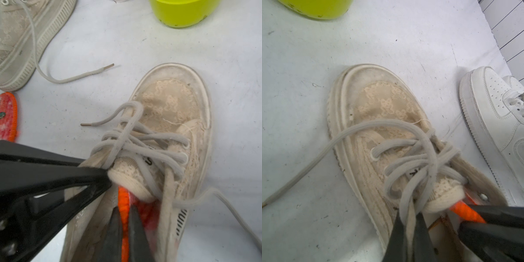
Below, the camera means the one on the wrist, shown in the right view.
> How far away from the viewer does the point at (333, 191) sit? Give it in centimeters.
It's about 13.5 cm away.
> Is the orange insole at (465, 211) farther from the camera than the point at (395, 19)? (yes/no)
No.
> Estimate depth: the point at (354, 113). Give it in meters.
I'd estimate 0.124 m.
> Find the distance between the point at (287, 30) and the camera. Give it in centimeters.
The point at (287, 30) sits about 16.0 cm away.
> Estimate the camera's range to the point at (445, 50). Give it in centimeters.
Somewhere near 29.3 cm.
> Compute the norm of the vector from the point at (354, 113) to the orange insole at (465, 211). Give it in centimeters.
Close to 10.2 cm.
